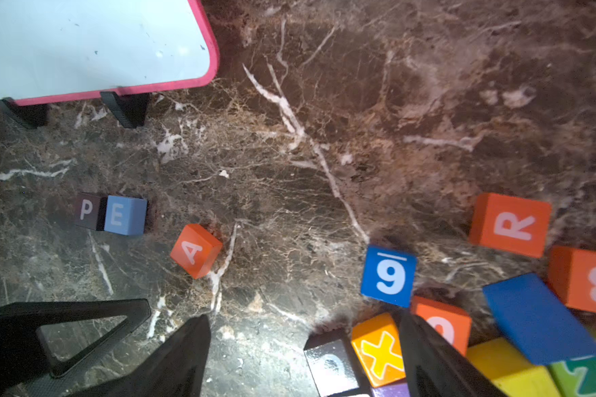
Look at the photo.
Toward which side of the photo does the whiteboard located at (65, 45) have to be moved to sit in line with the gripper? right
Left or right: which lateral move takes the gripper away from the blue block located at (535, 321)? left
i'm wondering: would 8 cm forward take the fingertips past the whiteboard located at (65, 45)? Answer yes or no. No
